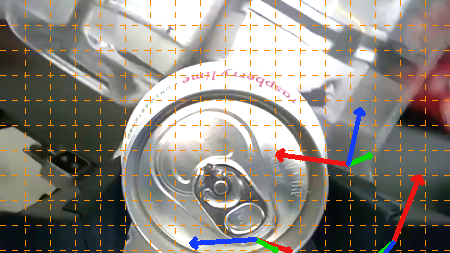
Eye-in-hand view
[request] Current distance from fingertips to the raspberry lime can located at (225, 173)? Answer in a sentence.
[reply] That's about 36 mm.
